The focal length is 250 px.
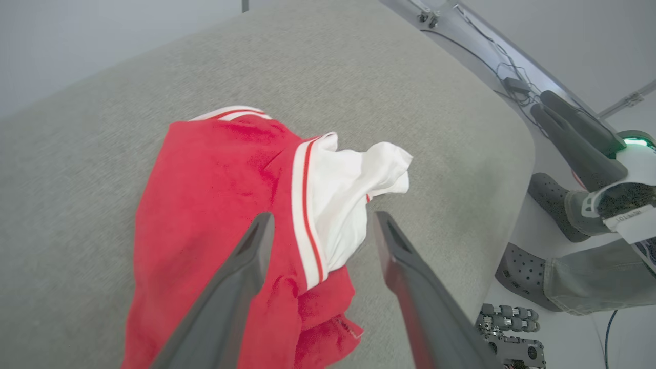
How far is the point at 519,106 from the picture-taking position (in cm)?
103.0

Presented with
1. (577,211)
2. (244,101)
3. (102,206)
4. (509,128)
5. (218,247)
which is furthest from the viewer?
(577,211)

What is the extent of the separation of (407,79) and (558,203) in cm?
76.9

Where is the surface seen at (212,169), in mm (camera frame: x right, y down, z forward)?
(-85, -19, 185)

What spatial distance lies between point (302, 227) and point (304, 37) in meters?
0.31

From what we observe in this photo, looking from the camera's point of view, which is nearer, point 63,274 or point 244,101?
point 63,274

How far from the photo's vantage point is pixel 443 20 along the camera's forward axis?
3.916 ft

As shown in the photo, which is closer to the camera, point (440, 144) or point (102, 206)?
point (102, 206)

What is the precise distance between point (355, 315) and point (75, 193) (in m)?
0.26

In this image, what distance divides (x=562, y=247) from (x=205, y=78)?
1.06 metres

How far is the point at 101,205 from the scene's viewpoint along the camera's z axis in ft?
0.65

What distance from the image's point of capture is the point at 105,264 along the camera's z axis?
182 mm

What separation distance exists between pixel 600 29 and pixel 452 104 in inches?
42.47

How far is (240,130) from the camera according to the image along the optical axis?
212 millimetres

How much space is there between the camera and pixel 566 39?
963 mm

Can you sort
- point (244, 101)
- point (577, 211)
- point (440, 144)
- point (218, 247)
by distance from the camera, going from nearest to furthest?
point (218, 247) < point (244, 101) < point (440, 144) < point (577, 211)

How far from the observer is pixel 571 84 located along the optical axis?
102.0 cm

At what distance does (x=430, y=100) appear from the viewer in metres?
0.37

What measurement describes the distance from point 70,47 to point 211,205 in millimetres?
423

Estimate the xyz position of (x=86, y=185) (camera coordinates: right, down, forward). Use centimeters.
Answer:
(-20.3, -0.9, 20.3)

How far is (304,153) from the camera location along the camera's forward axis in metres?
0.20

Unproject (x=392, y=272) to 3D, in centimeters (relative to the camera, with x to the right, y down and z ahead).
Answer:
(2.1, 2.5, 8.2)

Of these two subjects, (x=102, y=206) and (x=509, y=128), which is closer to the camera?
(x=102, y=206)
